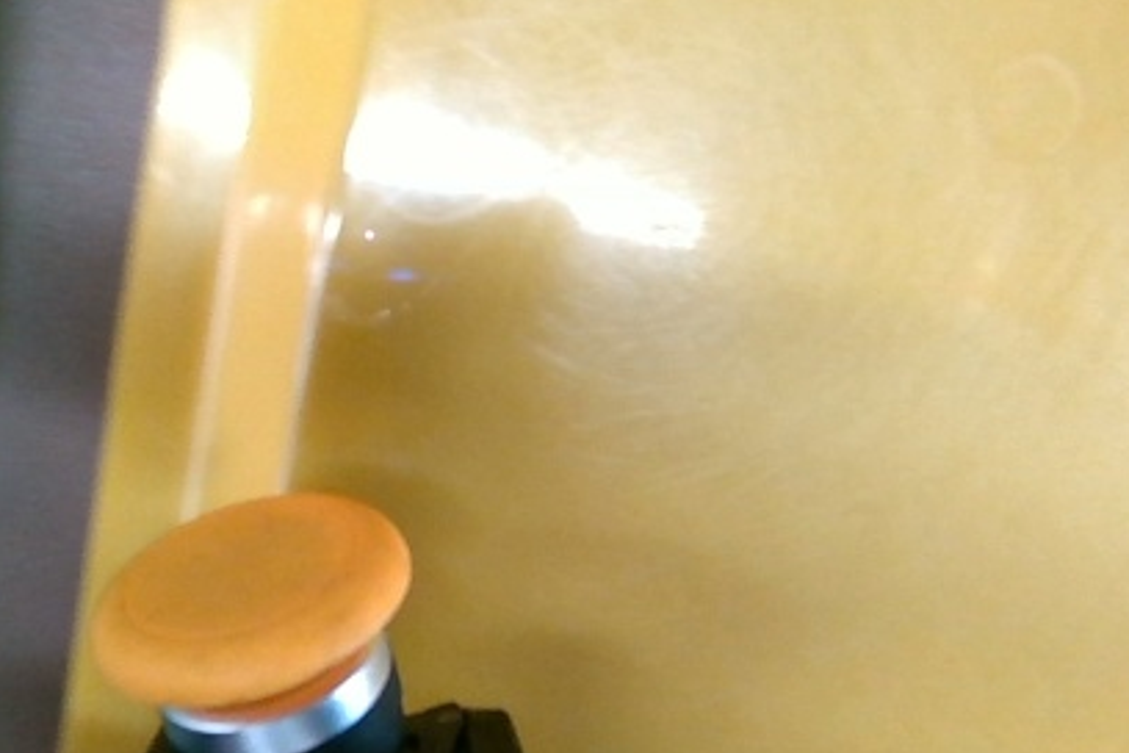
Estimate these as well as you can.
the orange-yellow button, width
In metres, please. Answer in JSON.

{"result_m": 0.037}

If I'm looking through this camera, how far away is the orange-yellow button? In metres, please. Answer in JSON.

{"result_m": 0.130}

